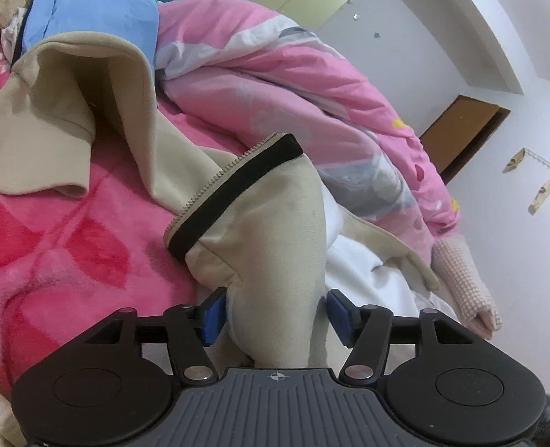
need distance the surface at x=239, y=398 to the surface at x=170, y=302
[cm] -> I'd say 11.2 cm.
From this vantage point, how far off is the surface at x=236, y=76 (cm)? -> Roughly 38.7 cm from the viewpoint.
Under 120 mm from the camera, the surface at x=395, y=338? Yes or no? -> Yes
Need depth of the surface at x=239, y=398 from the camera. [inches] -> It's roughly 2.1 in from the lens.
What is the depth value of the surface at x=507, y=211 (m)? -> Looks like 1.366 m.
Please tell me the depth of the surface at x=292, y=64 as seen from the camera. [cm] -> The depth is 39.0 cm.
